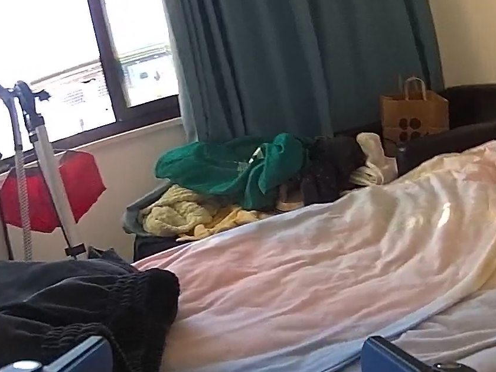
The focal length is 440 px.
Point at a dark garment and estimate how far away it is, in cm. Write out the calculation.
Pixel: (333, 158)
Endpoints: (302, 173), (360, 166)
Size in the image = √((360 − 302)² + (173 − 166)²) = 58 px
Actual size ≈ 20.8 cm
Distance = focal length × actual size ÷ size in the image = 440 × 20.8 ÷ 58 = 157.8 cm
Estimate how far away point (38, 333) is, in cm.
33.4
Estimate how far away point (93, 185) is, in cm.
150.0
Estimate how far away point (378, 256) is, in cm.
62.1
